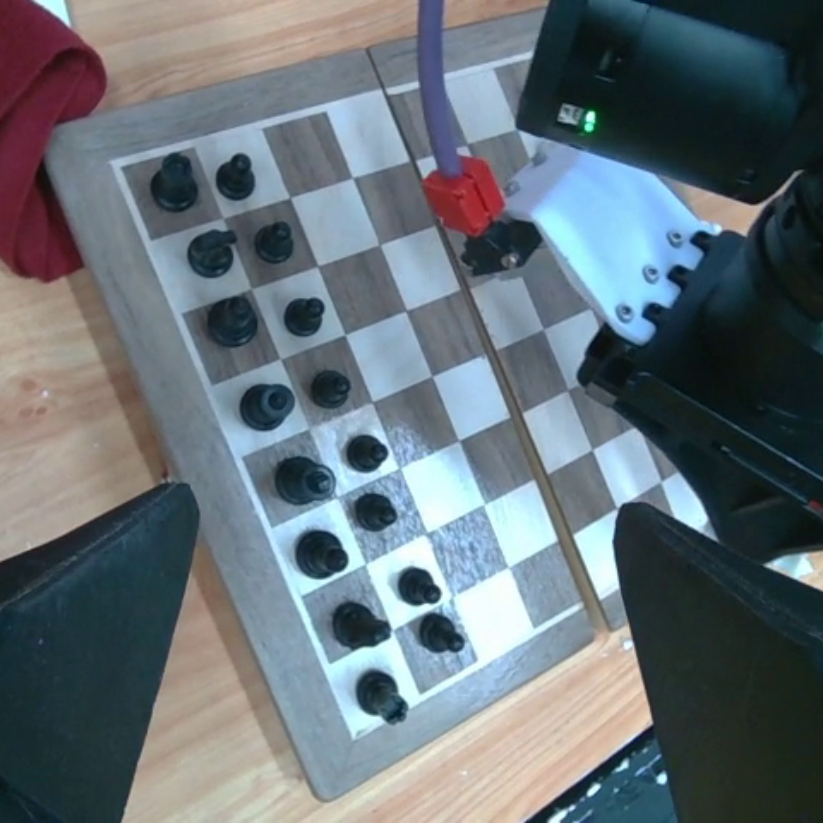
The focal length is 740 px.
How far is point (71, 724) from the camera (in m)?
0.097
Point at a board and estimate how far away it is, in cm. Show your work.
Pixel: (304, 119)
Edge pixels: (199, 91), (462, 719)
Apparent span = sqrt((462 - 199)^2 + (719 - 91)^2) = 681 px
True span: about 28.5 cm
Depth = focal length * true span / apparent span = 740 * 28.5 / 681 = 31.0 cm
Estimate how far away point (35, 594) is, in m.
0.089
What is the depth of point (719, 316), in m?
0.212
